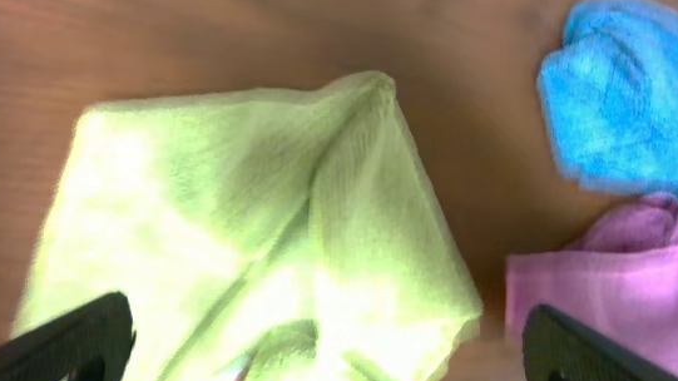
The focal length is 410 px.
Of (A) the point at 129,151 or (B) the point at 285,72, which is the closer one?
(A) the point at 129,151

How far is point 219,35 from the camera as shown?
0.838ft

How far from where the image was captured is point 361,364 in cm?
22.8

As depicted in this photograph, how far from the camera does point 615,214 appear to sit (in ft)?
1.03

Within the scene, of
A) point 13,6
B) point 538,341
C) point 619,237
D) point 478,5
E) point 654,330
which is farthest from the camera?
point 478,5

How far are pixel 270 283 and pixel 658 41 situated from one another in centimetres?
32.3

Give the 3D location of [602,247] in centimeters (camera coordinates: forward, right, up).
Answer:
(29.5, 18.8, -4.1)

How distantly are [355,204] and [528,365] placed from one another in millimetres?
140

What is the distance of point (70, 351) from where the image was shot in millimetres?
72

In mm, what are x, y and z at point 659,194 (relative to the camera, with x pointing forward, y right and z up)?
(323, 250, -3)

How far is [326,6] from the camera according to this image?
28.2 cm

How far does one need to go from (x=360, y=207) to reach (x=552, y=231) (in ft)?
0.54

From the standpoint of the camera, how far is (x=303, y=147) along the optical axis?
0.23m

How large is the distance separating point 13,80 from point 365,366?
0.829ft

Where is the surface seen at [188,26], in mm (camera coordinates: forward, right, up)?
(251, -95, 103)

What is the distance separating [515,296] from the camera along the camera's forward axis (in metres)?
0.23

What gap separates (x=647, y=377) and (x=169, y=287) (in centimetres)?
21.0

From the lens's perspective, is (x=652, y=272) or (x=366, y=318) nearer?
(x=366, y=318)

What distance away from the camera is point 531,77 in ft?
1.07

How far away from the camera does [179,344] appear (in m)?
0.21

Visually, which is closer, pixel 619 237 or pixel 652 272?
pixel 652 272

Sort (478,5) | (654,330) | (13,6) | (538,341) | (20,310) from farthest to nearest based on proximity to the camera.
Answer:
(478,5), (654,330), (13,6), (20,310), (538,341)

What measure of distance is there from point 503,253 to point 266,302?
171mm
